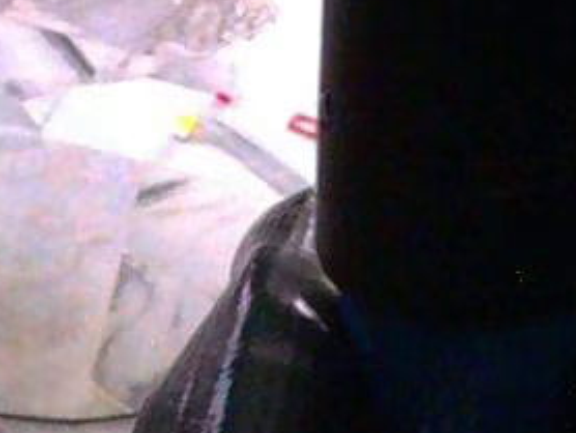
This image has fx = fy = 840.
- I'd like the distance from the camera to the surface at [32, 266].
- Approximately 47.3 in.
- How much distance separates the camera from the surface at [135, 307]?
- 46.6 in.
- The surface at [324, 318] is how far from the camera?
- Close to 2.6 in.
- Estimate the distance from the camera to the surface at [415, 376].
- About 2.6 in.
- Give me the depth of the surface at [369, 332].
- It's roughly 2.6 in from the lens.
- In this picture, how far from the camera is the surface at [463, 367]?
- The depth is 2.5 in.
